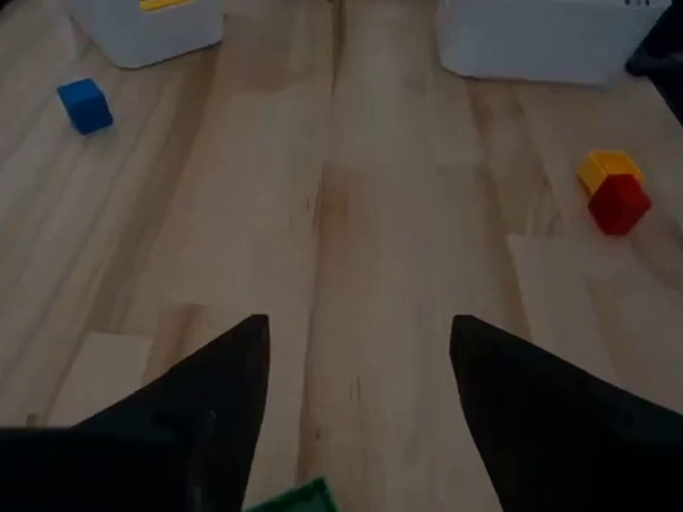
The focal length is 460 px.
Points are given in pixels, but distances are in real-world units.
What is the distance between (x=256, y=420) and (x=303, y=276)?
0.711 feet

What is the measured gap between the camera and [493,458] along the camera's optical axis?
0.088 meters

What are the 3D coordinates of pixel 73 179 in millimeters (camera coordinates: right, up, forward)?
(-210, 60, 351)

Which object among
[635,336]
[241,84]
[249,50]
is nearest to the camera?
[635,336]

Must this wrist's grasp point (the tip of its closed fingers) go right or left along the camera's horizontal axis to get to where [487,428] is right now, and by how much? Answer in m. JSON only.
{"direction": "right", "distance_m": 0.022}

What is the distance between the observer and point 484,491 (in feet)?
0.764

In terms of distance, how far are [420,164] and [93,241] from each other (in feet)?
0.847

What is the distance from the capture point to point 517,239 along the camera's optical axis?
0.341m

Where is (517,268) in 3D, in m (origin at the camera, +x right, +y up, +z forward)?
(0.122, -0.008, 0.324)

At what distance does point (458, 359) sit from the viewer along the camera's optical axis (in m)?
0.105

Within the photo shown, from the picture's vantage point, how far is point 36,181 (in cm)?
34.8

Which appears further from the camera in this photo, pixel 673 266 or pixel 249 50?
pixel 249 50

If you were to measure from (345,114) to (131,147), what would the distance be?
18.8 cm

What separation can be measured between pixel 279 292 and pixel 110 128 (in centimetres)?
22.9

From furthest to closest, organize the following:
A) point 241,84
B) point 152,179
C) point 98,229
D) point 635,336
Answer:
point 241,84 → point 152,179 → point 98,229 → point 635,336

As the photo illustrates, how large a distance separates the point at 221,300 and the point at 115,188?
0.138m

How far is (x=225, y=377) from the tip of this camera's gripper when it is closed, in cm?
4.4

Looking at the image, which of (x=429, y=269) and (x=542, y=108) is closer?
(x=429, y=269)

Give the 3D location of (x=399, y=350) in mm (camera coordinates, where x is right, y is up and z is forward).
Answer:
(35, -57, 279)

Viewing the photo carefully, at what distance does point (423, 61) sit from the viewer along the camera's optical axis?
0.488 metres

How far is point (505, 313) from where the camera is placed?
301mm

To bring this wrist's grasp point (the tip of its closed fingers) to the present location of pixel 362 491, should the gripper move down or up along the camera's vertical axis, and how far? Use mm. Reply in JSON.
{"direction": "down", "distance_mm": 98}

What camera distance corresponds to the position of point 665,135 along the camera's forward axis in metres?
0.433

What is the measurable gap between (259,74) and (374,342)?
0.309 metres

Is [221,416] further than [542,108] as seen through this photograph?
No

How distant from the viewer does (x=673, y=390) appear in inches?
10.81

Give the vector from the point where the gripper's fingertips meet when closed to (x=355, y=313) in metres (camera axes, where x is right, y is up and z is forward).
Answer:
(0.002, -0.016, 0.184)
